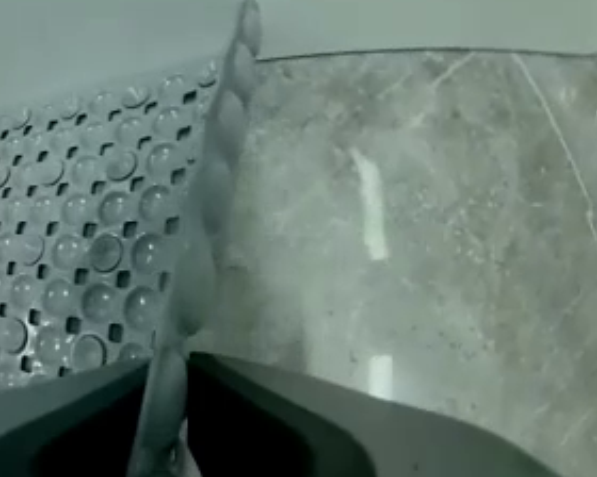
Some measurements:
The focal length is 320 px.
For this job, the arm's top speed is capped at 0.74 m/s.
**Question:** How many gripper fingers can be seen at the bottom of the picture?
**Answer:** Two gripper fingers can be seen.

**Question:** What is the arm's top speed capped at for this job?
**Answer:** The arm's top speed is capped at 0.74 m/s.

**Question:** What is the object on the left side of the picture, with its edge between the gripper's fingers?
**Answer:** It is a pale mat covered in round suction cups and small square holes.

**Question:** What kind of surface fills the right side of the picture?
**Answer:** A shiny, marble-look surface

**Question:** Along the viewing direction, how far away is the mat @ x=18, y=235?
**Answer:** Roughly 14.9 centimeters

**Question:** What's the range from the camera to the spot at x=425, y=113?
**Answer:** Roughly 17.4 centimeters

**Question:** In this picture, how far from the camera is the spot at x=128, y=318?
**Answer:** Roughly 13.7 centimeters

